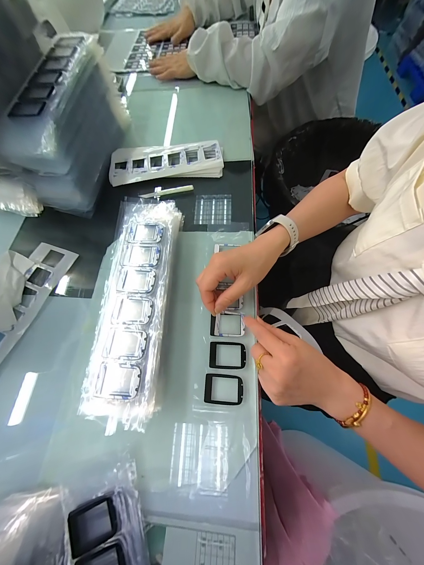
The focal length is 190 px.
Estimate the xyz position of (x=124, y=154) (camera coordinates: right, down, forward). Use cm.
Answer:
(-18.9, -27.5, 41.8)

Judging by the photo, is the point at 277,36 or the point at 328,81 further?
the point at 328,81

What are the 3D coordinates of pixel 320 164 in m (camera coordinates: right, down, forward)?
(0.483, -0.527, 0.863)

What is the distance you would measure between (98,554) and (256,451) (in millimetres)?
195

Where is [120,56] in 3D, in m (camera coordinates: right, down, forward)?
(-0.293, -0.722, 0.620)

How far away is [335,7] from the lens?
0.436m

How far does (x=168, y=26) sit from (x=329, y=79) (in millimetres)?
568

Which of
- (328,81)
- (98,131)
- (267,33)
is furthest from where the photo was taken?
(328,81)

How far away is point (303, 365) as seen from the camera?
21.6cm

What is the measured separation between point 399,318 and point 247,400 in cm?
19.6

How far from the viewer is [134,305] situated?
0.842ft

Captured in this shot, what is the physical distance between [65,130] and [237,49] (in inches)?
18.17

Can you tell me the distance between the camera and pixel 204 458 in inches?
9.42

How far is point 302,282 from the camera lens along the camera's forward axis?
0.429 meters

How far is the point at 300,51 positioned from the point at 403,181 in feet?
1.594

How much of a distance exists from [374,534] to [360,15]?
1453 millimetres

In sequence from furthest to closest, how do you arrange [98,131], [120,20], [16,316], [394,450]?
[120,20] > [98,131] > [16,316] > [394,450]

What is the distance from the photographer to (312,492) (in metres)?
0.372

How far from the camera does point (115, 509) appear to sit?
8.67 inches

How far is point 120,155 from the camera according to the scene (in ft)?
1.370

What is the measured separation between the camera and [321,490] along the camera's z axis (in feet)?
1.244

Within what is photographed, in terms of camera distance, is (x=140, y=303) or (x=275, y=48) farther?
(x=275, y=48)

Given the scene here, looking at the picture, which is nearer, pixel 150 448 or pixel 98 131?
pixel 150 448
